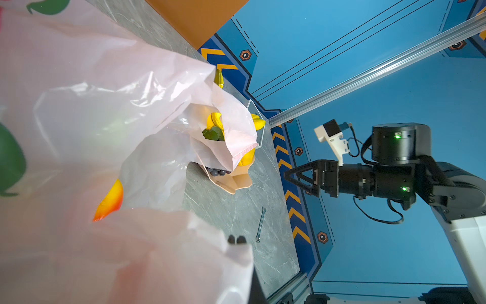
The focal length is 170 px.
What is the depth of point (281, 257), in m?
0.608
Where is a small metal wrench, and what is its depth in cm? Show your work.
Position in the image: (264, 210)
Edges: (257, 242), (264, 206)
Size in the image = √((264 - 257)² + (242 - 206)²) = 37 px
True size ≈ 12.1 cm
Distance = focal length · true size / size in the image = 170 · 12.1 / 37 = 55.6 cm
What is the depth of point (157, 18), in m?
0.467
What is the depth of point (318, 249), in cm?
73.3
